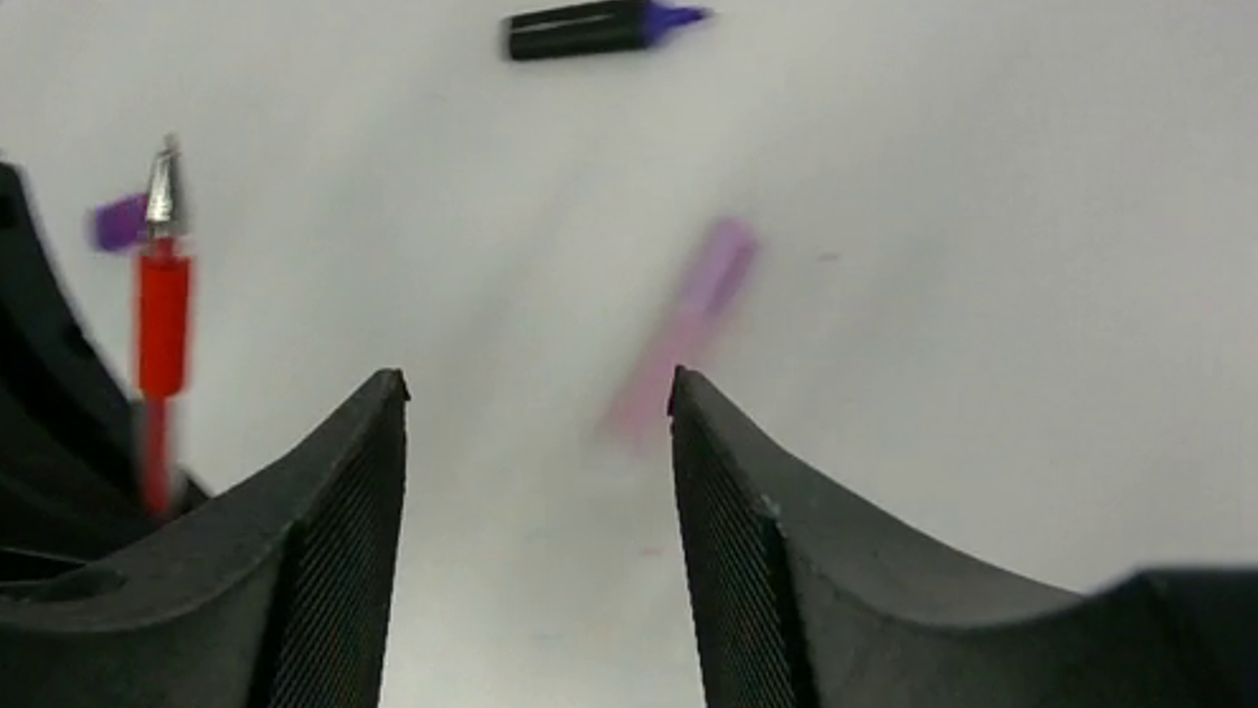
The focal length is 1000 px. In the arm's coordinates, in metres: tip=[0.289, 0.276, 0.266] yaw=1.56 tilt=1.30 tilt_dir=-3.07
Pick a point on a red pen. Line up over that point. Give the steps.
Red pen: at (161, 257)
Going straight down, the gripper lands at: (714, 582)
Gap right in the image ≈ -0.072 m
Gap up in the image ≈ 0.033 m
Image right, in the arm's axes = (cos(yaw), sin(yaw)) = (cos(1.56), sin(1.56)) = (0.011, 1.000)
Image up, in the arm's axes = (-sin(yaw), cos(yaw)) = (-1.000, 0.011)
Move = gap right × image right + gap up × image up = -0.072 × (0.011, 1.000) + 0.033 × (-1.000, 0.011) = (-0.034, -0.072) m
Target = tip + move = (0.289, 0.276) + (-0.034, -0.072) = (0.255, 0.204) m
Distance to move = √((-0.034)² + (-0.072)²) = 0.080 m
Lined up already (within 0.02 m)? 0.080 ≥ 0.02, so no
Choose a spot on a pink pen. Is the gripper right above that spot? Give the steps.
Pink pen: at (724, 257)
Going straight down, the gripper lands at: (714, 582)
Gap right in the image ≈ 0.014 m
Gap up in the image ≈ 0.125 m
Image right, in the arm's axes = (cos(yaw), sin(yaw)) = (cos(1.56), sin(1.56)) = (0.011, 1.000)
Image up, in the arm's axes = (-sin(yaw), cos(yaw)) = (-1.000, 0.011)
Move = gap right × image right + gap up × image up = 0.014 × (0.011, 1.000) + 0.125 × (-1.000, 0.011) = (-0.125, 0.015) m
Target = tip + move = (0.289, 0.276) + (-0.125, 0.015) = (0.164, 0.291) m
Distance to move = √((-0.125)² + 0.015²) = 0.126 m
Lined up (within 0.02 m)? 0.126 ≥ 0.02, so no
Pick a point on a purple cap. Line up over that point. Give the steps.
Purple cap: at (115, 224)
Going straight down, the gripper lands at: (714, 582)
Gap right in the image ≈ -0.294 m
Gap up in the image ≈ 0.185 m
Image right, in the arm's axes = (cos(yaw), sin(yaw)) = (cos(1.56), sin(1.56)) = (0.011, 1.000)
Image up, in the arm's axes = (-sin(yaw), cos(yaw)) = (-1.000, 0.011)
Move = gap right × image right + gap up × image up = -0.294 × (0.011, 1.000) + 0.185 × (-1.000, 0.011) = (-0.188, -0.292) m
Target = tip + move = (0.289, 0.276) + (-0.188, -0.292) = (0.101, -0.016) m
Distance to move = √((-0.188)² + (-0.292)²) = 0.347 m
Lined up already (within 0.02 m)? 0.347 ≥ 0.02, so no
